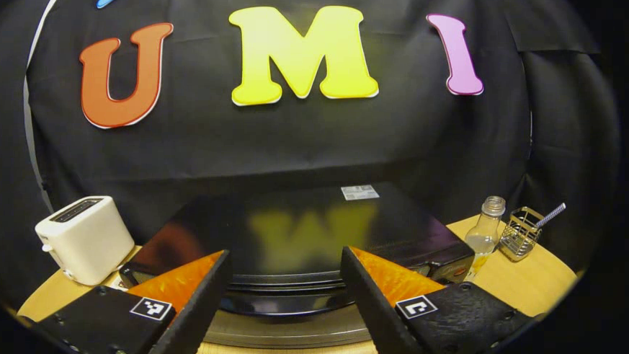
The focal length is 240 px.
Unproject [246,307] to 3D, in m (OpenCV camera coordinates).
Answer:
(-0.046, 0.112, 0.141)

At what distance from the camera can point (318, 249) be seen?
0.634 feet

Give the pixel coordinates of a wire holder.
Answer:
(519, 231)

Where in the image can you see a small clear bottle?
(485, 226)

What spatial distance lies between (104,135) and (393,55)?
2.373 ft

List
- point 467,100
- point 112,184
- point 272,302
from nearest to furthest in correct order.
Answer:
1. point 272,302
2. point 112,184
3. point 467,100

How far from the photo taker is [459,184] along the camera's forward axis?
550mm

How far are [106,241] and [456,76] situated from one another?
93.0cm

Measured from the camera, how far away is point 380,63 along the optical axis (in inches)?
17.64

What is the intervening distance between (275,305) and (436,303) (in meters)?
0.118

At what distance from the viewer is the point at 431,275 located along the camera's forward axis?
156mm

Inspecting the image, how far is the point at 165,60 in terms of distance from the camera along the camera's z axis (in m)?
0.363

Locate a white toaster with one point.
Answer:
(81, 239)

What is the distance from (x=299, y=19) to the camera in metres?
0.399

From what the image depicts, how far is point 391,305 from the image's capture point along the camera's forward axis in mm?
82

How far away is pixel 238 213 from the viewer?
266 mm

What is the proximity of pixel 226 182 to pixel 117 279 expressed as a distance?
33.1cm

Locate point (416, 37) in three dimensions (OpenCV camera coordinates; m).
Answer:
(0.276, -0.390, 0.443)

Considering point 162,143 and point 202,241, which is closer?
point 202,241

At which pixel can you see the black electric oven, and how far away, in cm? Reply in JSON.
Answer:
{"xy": [297, 228], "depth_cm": 23.0}

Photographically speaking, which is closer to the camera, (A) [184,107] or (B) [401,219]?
(B) [401,219]
